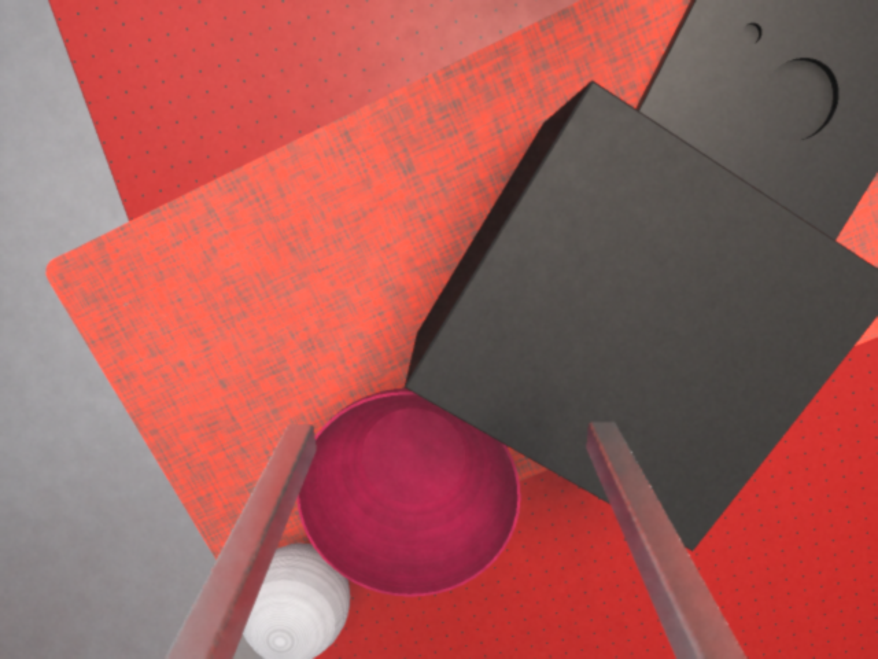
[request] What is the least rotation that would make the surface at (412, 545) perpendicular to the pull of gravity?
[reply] 58 degrees
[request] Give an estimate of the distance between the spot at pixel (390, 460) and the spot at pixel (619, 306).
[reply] 15.9 cm
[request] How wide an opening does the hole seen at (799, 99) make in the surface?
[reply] 3.6 cm
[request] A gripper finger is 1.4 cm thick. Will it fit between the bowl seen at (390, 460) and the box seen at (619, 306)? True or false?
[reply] false
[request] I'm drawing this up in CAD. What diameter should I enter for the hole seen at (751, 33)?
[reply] 0.9 cm
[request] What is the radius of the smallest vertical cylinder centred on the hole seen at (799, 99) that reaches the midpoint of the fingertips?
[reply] 19.5 cm
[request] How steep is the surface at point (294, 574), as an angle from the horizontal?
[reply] 64 degrees
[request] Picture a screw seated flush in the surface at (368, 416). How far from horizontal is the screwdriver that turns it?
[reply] 39 degrees
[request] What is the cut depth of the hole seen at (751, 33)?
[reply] 0.3 cm
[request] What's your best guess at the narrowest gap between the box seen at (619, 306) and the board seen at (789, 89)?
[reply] 0.6 cm
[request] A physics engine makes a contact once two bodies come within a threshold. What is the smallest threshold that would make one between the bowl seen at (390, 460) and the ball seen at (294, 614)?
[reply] 1.7 cm
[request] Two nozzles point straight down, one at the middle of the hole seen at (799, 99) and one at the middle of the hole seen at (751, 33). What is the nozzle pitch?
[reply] 3.8 cm
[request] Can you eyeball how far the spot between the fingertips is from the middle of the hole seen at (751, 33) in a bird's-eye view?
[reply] 19.4 cm
